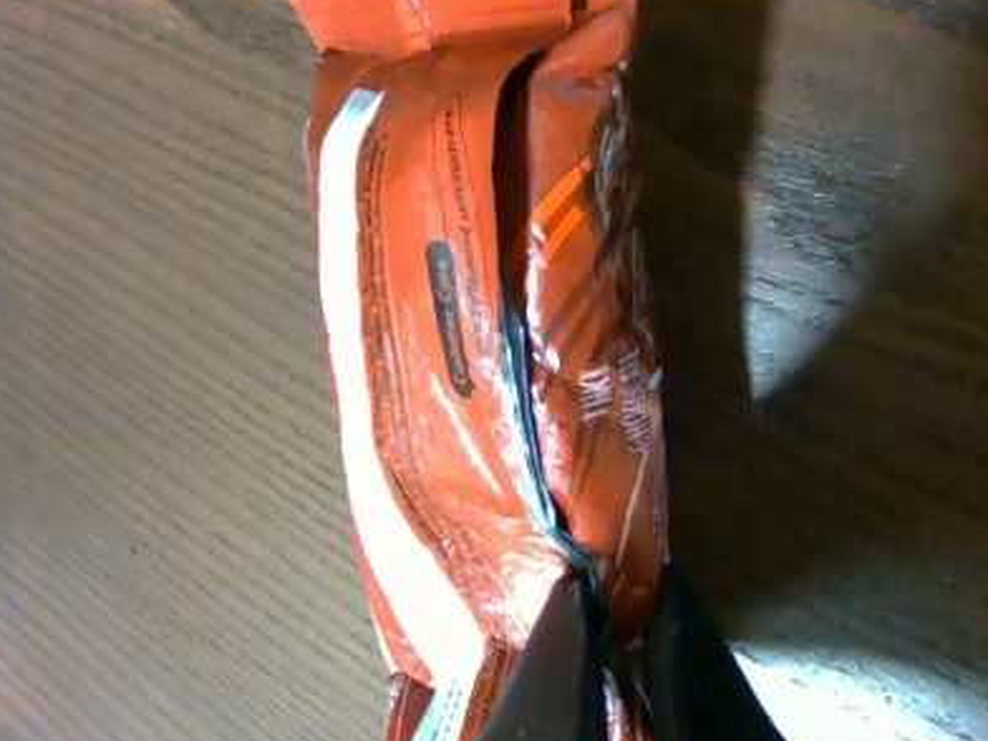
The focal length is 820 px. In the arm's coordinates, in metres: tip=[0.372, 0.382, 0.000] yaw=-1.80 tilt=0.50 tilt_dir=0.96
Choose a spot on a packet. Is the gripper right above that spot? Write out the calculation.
Packet: at (470, 16)
Where the gripper would land: (638, 599)
Error right in the picture ≈ -0.012 m
Error up in the picture ≈ 0.068 m
Picture right, in the arm's axes = (cos(yaw), sin(yaw)) = (cos(-1.80), sin(-1.80)) = (-0.227, -0.974)
Picture up, in the arm's axes = (-sin(yaw), cos(yaw)) = (0.974, -0.227)
Move = error right · picture right + error up · picture up = -0.012 · (-0.227, -0.974) + 0.068 · (0.974, -0.227) = (0.069, -0.004) m
Goal = tip + move = (0.372, 0.382) + (0.069, -0.004) = (0.441, 0.378) m
Distance to move = √(0.069² + (-0.004)²) = 0.069 m
Lined up (within 0.02 m)? 0.069 ≥ 0.02, so no
